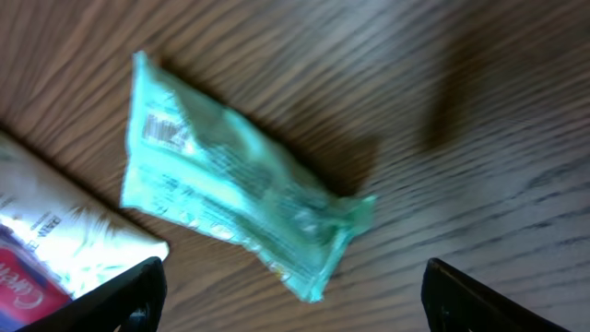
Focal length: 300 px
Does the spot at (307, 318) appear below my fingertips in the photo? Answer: yes
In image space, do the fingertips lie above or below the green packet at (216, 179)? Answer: below
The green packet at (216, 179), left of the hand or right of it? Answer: left
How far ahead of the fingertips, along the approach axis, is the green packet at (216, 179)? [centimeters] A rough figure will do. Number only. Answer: 4
